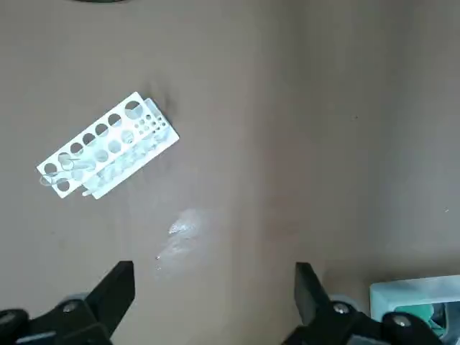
What depth would a depth sensor at the camera report for the white perforated plastic rack? Measure in mm.
around 472 millimeters

How far does the white perforated plastic rack extend at its longest? Measure in mm.
around 237 millimeters

